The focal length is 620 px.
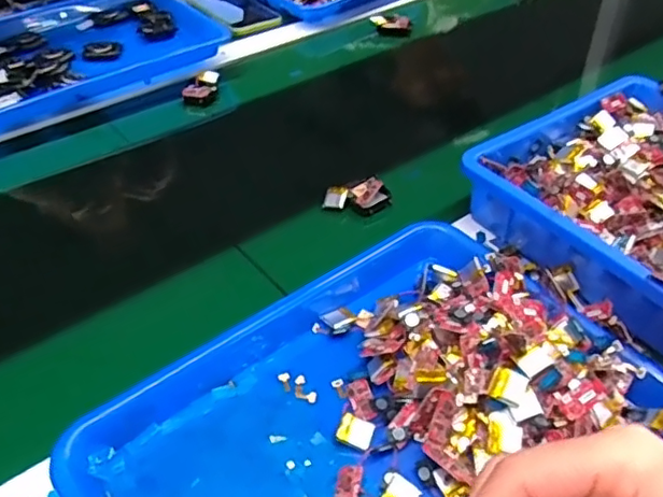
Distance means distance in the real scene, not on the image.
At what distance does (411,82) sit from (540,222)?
100.9 cm

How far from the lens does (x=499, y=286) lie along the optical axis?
0.429 meters

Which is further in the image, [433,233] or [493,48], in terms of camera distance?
[493,48]

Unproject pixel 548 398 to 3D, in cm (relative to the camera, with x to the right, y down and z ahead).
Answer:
(13.4, 9.3, 38.2)

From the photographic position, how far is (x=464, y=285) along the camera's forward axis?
1.479 feet

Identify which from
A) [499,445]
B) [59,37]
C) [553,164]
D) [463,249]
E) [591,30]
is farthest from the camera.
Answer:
[591,30]

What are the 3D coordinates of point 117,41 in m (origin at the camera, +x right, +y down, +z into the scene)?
(-0.266, -0.259, 0.777)

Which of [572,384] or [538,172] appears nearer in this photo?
[572,384]

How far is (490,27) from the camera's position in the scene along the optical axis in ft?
4.242

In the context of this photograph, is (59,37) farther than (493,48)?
No

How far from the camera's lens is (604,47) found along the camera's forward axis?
1.339 metres

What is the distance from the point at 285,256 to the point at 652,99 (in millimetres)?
382

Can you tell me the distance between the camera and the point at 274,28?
0.831 m

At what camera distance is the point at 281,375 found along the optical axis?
1.383ft

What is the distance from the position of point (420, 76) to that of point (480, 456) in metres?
1.131

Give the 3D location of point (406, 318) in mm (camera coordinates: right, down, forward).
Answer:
(51, 48, 422)

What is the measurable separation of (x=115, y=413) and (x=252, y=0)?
2.234 ft

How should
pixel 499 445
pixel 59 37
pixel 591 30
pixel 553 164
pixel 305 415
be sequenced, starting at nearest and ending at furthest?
pixel 499 445
pixel 305 415
pixel 553 164
pixel 59 37
pixel 591 30

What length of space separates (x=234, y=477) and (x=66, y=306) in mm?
867

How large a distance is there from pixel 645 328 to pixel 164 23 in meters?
0.666

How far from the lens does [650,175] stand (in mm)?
512

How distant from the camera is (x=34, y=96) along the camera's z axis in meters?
0.657

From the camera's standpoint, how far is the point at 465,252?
0.480m
